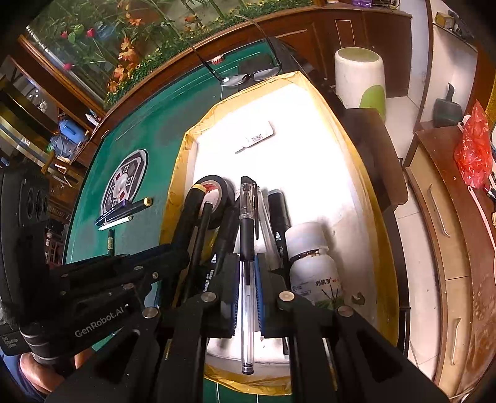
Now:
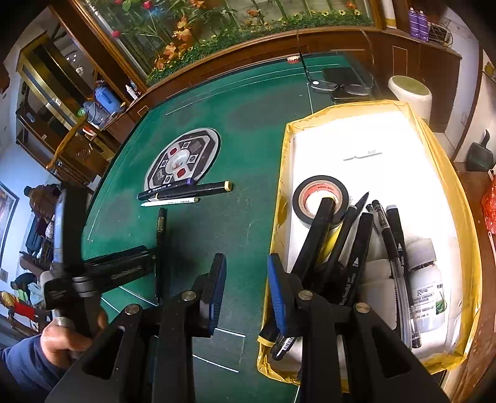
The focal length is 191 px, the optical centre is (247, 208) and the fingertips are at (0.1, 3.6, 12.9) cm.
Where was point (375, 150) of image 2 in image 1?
[261, 135]
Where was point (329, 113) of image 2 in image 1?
[216, 111]
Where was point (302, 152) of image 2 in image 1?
[202, 156]
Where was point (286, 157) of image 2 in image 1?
[181, 166]
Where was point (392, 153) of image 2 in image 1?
[285, 131]
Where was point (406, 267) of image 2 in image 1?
[286, 258]
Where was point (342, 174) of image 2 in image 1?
[232, 170]
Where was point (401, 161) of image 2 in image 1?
[294, 138]
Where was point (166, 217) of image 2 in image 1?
[114, 236]
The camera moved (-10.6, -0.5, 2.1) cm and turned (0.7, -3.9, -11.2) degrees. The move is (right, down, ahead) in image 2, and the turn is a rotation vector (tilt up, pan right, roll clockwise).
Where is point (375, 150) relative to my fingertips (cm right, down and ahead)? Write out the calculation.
In image 1: (261, 135)
Lens distortion: too large to triangulate
Estimated depth ≈ 18.6 cm
Right of the camera ≈ 15.7 cm
Down from the camera ≈ -7.0 cm
Offset = (right, down, depth) - fingertips = (15.7, -7.0, 18.6) - (0.1, 3.6, 12.9) = (15.6, -10.6, 5.7) cm
If I closed now, would that point be between the fingertips? no
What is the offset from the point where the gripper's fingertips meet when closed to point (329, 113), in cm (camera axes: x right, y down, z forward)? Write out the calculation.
In image 1: (216, 111)
Lens distortion: too large to triangulate
Estimated depth ≈ 21.2 cm
Right of the camera ≈ 10.8 cm
Down from the camera ≈ -12.6 cm
Offset = (right, down, depth) - fingertips = (10.8, -12.6, 21.2) - (0.1, 3.6, 12.9) = (10.7, -16.2, 8.3) cm
If I closed now, would that point be between the fingertips? no
